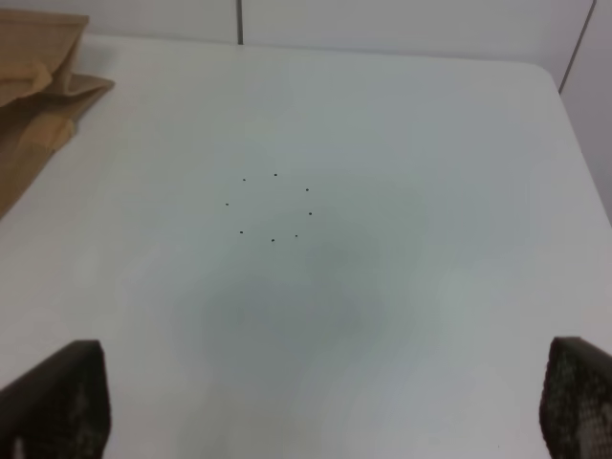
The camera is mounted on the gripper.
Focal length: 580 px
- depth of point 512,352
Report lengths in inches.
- 17.2 in.
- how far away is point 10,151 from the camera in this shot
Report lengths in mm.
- 554 mm.
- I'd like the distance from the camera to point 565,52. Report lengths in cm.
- 72.2 cm.
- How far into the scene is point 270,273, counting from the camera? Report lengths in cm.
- 47.6 cm.
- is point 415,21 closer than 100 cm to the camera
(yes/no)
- Yes.
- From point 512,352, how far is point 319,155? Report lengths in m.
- 0.258 m.
